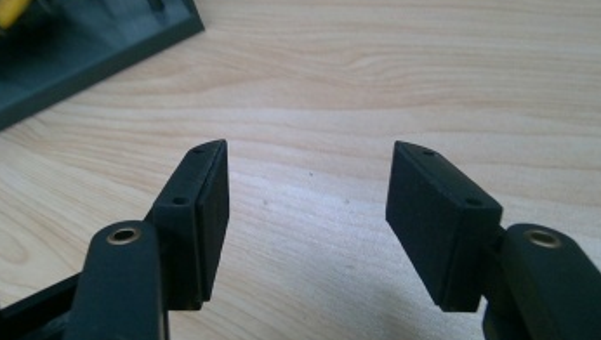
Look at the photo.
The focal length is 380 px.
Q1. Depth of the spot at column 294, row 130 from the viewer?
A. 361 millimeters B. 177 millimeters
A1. B

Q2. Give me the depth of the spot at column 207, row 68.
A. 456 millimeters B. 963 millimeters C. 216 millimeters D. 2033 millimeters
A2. C

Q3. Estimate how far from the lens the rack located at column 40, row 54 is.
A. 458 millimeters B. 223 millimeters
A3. B

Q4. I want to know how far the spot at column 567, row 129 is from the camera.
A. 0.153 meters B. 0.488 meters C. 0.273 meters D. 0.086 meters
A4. A

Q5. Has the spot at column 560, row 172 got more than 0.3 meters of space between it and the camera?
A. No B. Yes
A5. A

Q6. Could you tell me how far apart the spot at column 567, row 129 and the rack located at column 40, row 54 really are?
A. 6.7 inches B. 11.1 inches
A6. B

